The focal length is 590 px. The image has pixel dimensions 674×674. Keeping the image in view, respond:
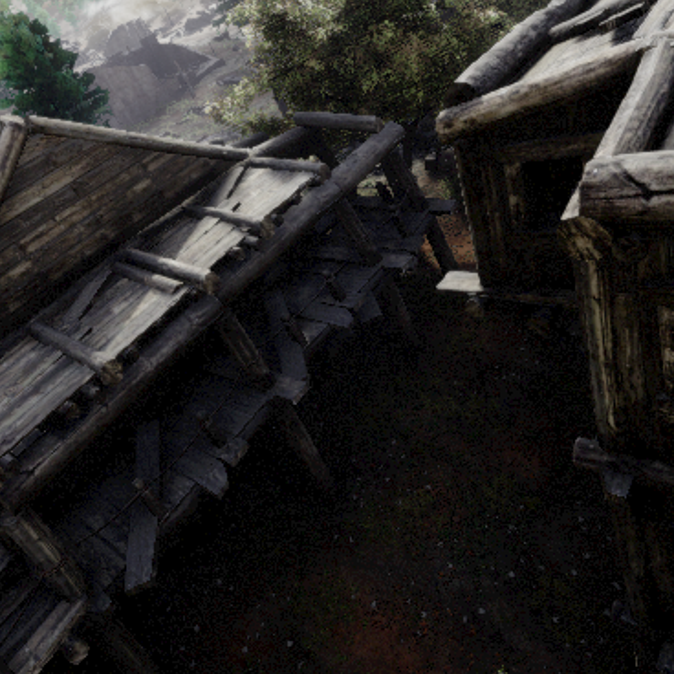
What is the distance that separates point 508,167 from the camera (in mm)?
7285

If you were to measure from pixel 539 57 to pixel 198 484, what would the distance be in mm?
8531

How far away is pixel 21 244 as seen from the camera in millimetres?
10057

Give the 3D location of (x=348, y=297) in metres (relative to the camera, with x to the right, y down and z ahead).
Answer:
(0.22, -0.94, 13.10)

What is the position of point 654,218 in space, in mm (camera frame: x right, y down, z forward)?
(2226, -865, 4301)

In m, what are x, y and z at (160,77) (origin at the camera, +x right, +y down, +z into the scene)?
(-19.55, -28.67, 59.96)

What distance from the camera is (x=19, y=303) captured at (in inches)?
403

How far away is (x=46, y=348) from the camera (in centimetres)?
968

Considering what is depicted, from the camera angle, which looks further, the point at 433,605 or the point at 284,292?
the point at 284,292

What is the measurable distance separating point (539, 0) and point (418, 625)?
19.9 meters

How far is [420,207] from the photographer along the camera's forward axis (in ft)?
49.3

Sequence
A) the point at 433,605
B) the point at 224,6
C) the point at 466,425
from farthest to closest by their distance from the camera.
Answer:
the point at 224,6, the point at 466,425, the point at 433,605

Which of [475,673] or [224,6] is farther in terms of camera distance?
[224,6]

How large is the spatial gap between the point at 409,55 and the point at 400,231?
4.72 meters

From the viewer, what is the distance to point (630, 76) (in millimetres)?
5755

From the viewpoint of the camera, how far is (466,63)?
17.7 metres

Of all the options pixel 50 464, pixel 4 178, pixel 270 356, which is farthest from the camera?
pixel 270 356

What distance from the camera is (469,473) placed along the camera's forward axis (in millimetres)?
12790

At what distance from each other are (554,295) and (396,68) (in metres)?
8.82

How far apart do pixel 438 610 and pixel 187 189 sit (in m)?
9.53

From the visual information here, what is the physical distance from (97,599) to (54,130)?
7953 millimetres

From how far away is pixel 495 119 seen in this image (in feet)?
22.7

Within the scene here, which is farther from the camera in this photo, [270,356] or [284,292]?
[284,292]
